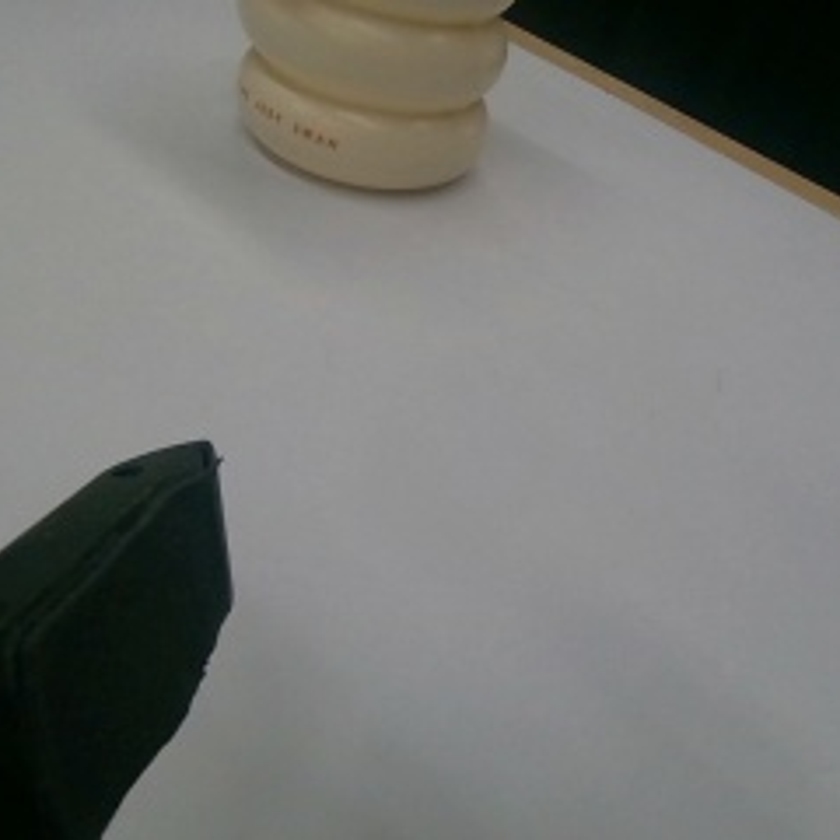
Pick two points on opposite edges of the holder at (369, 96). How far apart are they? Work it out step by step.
Real span: about 9.3 cm
Edges: (243, 96), (484, 96)
Apparent span = 484 - 243 = 241 px
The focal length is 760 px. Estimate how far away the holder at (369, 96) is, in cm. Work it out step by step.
Distance from the camera = focal length * real span / apparent span = 760 * 9.3 / 241 = 29.3 cm
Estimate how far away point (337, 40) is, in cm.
26.2
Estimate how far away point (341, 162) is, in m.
0.29
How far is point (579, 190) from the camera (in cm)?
35.6
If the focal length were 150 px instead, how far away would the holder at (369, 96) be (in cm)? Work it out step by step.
Distance from the camera = focal length * real span / apparent span = 150 * 9.3 / 241 = 5.8 cm
